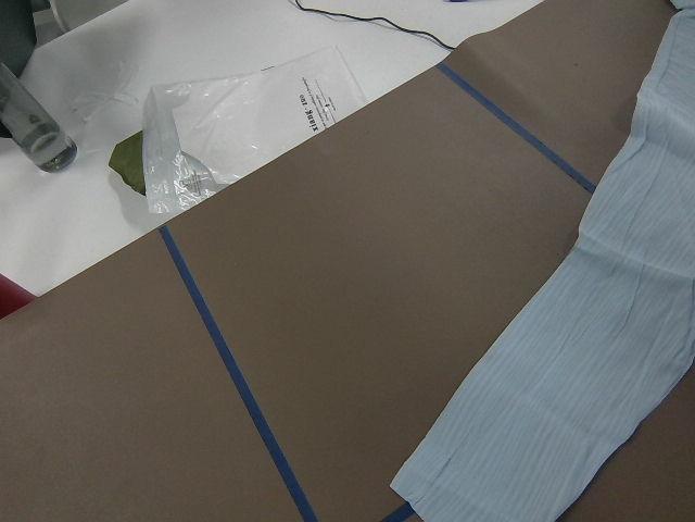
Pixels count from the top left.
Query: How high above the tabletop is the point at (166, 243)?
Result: 0.0 inches
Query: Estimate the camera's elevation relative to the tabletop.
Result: 17.8 inches
